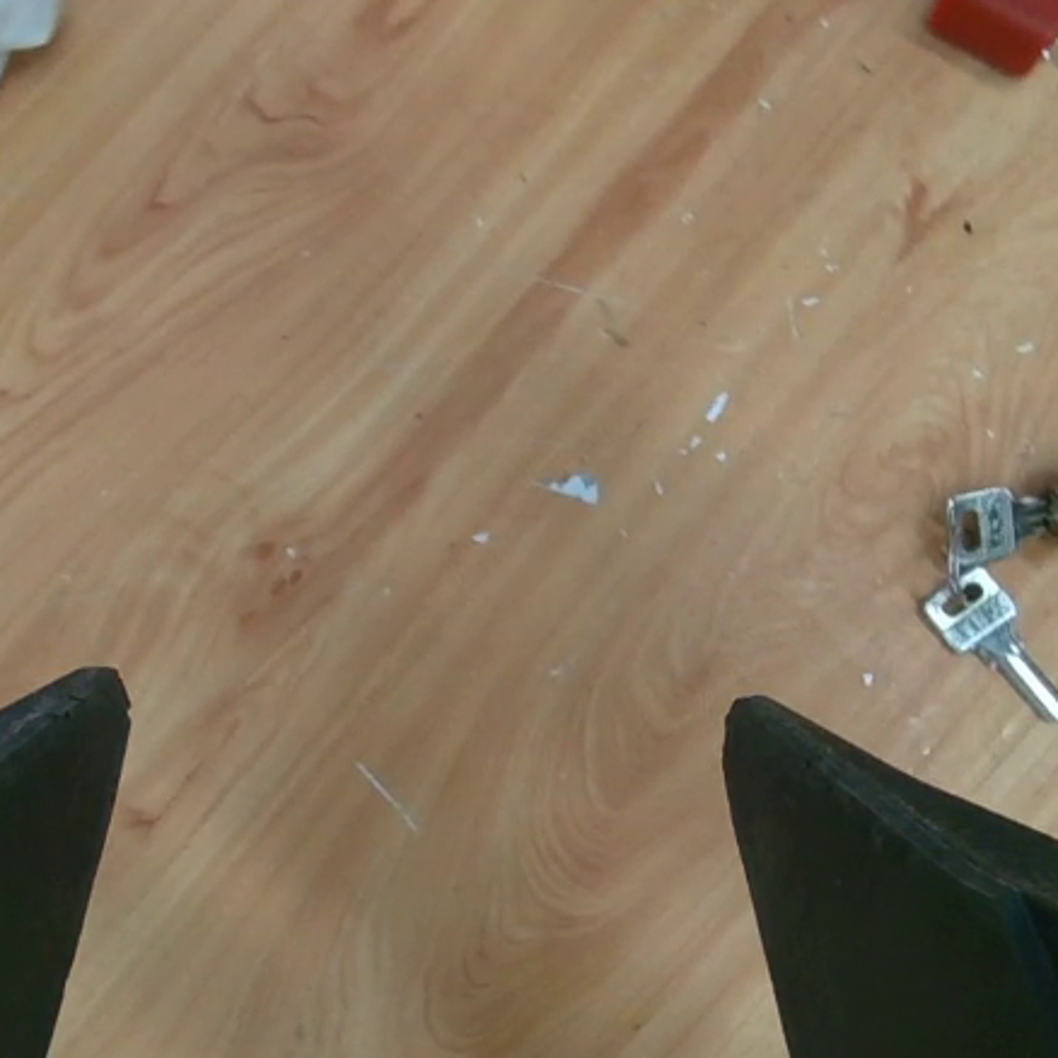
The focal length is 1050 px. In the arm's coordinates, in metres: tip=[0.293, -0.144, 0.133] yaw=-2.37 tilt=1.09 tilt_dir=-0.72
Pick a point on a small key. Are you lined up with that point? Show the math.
Small key: at (974, 614)
Going straight down, the gripper lands at: (498, 748)
Error right in the picture: about 0.116 m
Error up in the picture: about 0.033 m
Picture right, in the arm's axes = (cos(yaw), sin(yaw)) = (cos(-2.37), sin(-2.37)) = (-0.717, -0.697)
Picture up, in the arm's axes = (-sin(yaw), cos(yaw)) = (0.697, -0.717)
Move = error right * picture right + error up * picture up = 0.116 * (-0.717, -0.697) + 0.033 * (0.697, -0.717) = (-0.060, -0.105) m
Goal = tip + move = (0.293, -0.144) + (-0.060, -0.105) = (0.233, -0.249) m
Length of the move = sqrt((-0.060)^2 + (-0.105)^2) = 0.121 m
Lined up (within 0.02 m)? 0.121 >= 0.02, so no
